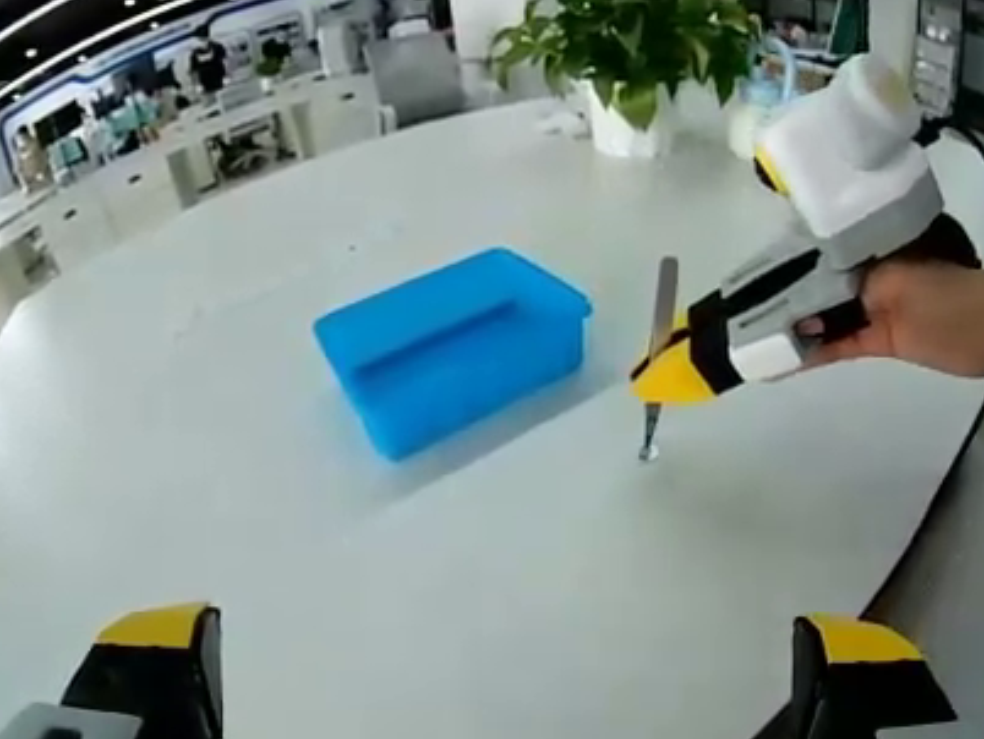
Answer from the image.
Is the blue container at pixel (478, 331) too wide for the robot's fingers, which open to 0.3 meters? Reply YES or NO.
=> NO
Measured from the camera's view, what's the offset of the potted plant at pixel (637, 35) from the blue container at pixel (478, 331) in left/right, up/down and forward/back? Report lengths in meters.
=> 0.189 meters right, 0.391 meters up and 0.128 meters forward
